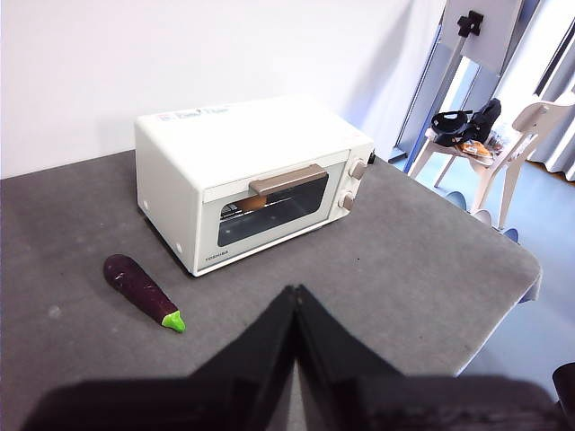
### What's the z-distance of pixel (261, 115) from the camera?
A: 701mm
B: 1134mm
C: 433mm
A

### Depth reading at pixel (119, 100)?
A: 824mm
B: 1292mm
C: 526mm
A

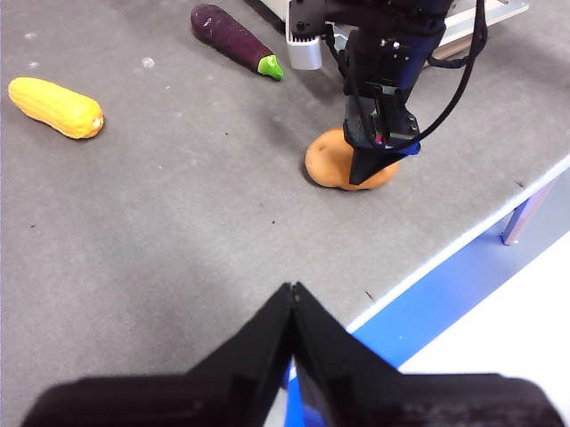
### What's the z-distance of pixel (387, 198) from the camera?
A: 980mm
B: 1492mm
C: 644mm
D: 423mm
D

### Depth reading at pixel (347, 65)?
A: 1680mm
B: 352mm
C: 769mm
B

